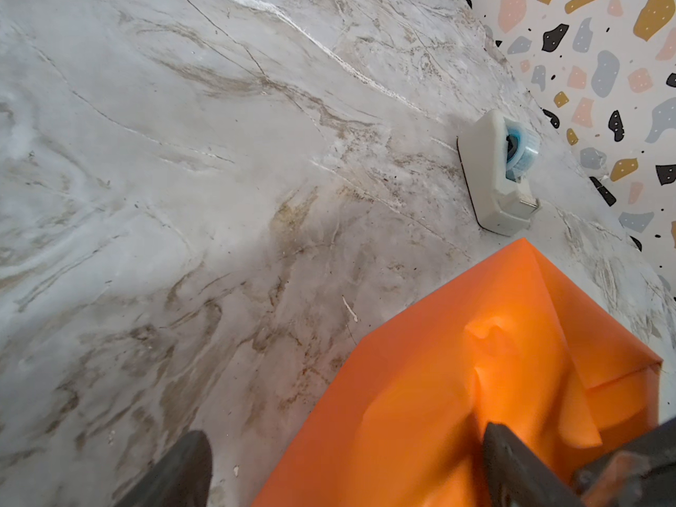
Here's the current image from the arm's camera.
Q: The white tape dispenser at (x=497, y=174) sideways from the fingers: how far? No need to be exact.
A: Right 15 cm.
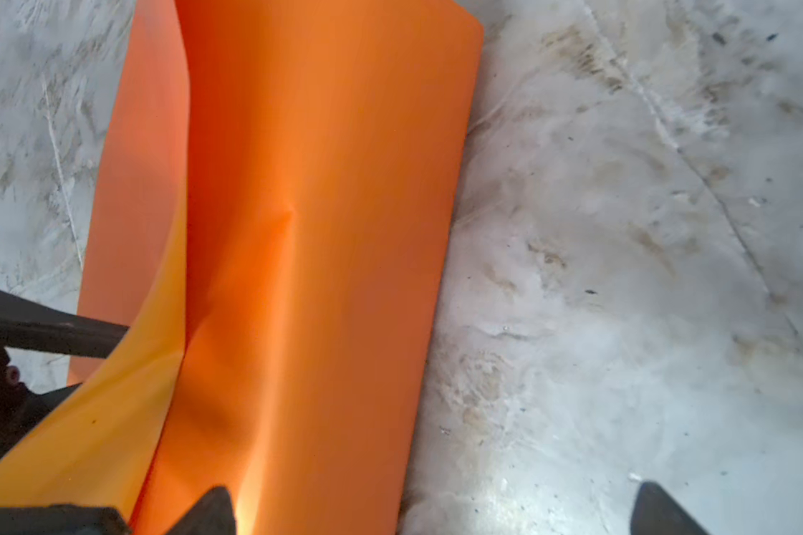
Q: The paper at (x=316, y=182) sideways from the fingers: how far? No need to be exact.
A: Left 3 cm.
